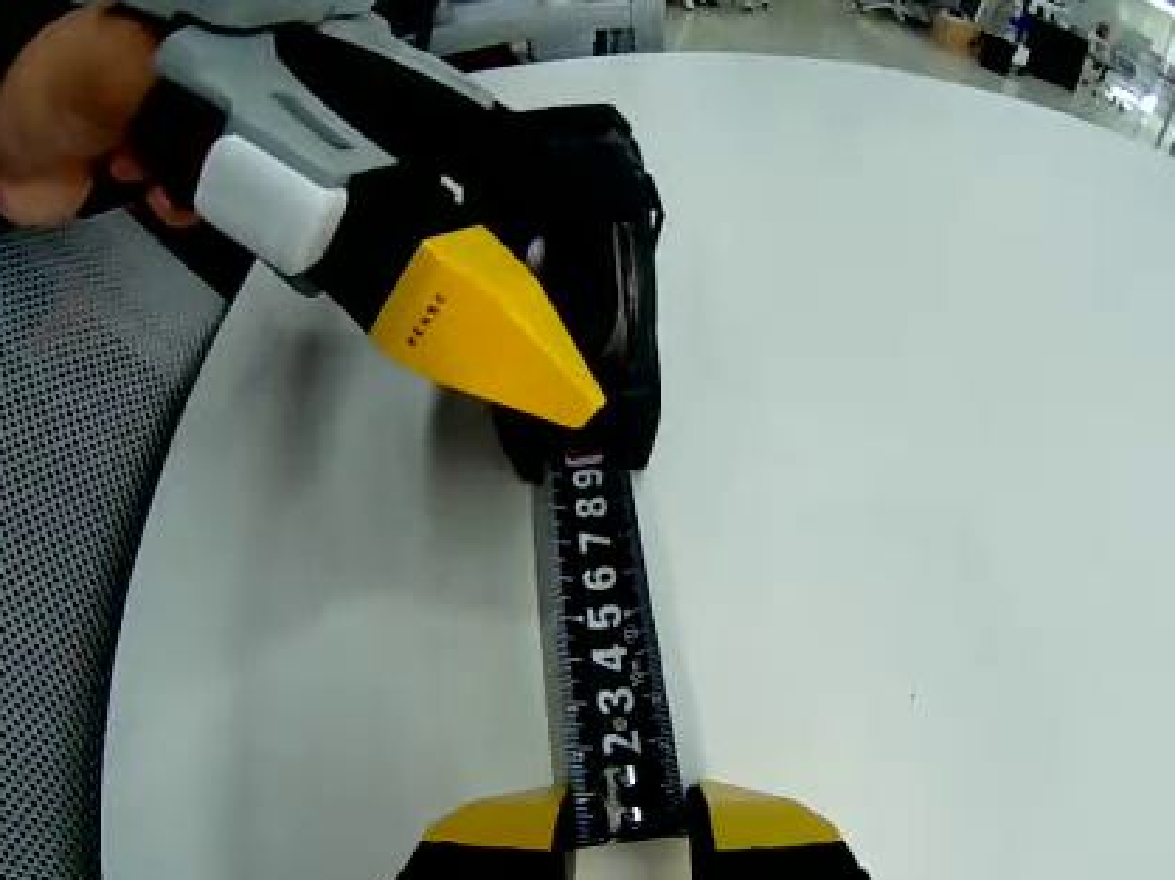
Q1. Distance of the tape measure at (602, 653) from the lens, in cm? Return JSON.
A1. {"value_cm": 12.2}

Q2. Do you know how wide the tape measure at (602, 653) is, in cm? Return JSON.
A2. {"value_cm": 2.4}

